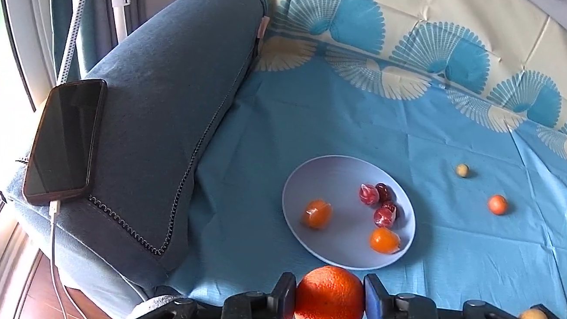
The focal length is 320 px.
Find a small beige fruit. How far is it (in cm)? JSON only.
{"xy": [462, 170], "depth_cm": 58.2}
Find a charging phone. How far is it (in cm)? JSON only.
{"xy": [64, 141], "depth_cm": 22.9}
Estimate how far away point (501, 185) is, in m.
0.61
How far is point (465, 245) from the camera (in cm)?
49.4
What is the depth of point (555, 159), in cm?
72.9
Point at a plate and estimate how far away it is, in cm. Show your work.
Pixel: (341, 173)
Edge pixels: (282, 191), (414, 235)
Apparent size = sqrt((414 - 282)**2 + (235 - 191)**2) = 139 px
Real size ~ 19.8 cm
Depth = focal length * real size / apparent size = 320 * 19.8 / 139 = 45.6 cm
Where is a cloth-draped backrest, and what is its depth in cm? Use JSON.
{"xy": [427, 0], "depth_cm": 61.8}
